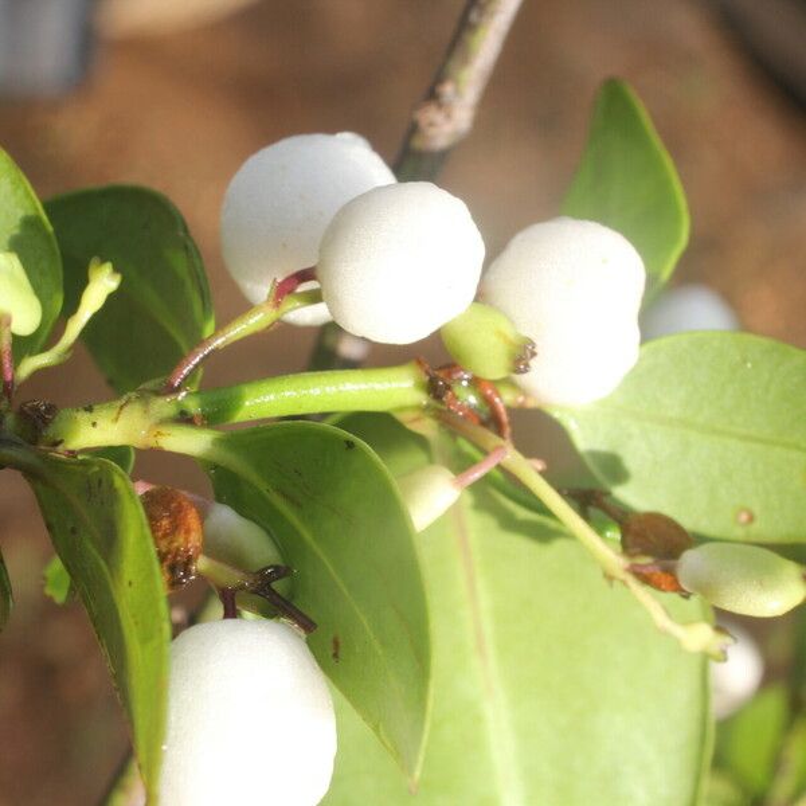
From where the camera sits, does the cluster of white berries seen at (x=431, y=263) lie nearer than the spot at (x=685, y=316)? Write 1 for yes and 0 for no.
1
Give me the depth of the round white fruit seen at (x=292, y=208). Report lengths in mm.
Approx. 110 mm
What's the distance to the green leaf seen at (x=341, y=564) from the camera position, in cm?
Approx. 9.6 cm
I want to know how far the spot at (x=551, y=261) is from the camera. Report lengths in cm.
Approx. 10.8 cm
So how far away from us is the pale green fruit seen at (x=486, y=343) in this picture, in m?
Approx. 0.105 m
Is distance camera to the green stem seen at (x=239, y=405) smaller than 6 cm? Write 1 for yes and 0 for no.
0
